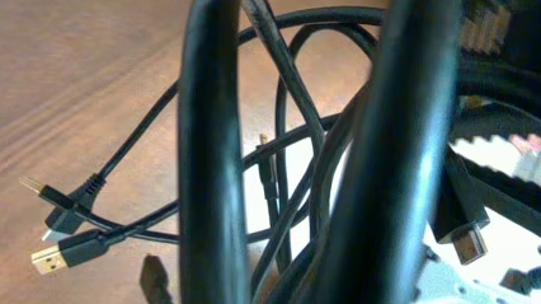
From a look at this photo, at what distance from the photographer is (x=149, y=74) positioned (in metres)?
0.50

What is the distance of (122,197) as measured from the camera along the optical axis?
0.45 metres

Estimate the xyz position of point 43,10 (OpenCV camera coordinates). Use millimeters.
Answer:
(-255, -159, 454)

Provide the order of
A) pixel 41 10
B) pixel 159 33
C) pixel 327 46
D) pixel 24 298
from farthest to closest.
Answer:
pixel 327 46, pixel 159 33, pixel 41 10, pixel 24 298

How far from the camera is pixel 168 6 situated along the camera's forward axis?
534 mm

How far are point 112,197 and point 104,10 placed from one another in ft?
0.74

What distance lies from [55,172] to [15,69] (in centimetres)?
11.8

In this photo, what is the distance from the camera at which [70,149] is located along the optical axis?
43.1 cm

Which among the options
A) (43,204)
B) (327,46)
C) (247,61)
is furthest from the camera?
(327,46)

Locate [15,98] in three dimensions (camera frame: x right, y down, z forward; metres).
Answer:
(-0.265, -0.056, 0.417)

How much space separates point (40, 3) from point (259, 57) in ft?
0.92

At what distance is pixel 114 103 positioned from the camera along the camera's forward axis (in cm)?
46.7

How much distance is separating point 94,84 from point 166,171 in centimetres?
12.7

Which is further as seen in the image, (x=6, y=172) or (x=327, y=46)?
(x=327, y=46)

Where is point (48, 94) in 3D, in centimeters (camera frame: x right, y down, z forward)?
(-23.9, -6.2, 43.4)

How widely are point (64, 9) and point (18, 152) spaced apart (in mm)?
175

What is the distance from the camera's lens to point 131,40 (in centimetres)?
49.7

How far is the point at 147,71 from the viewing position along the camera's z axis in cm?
49.8

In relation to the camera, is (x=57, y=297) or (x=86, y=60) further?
(x=86, y=60)

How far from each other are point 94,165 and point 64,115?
6.4 cm

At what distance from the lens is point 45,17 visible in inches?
17.82

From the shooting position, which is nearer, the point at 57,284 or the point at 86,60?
the point at 57,284

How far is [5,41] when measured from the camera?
1.397 feet
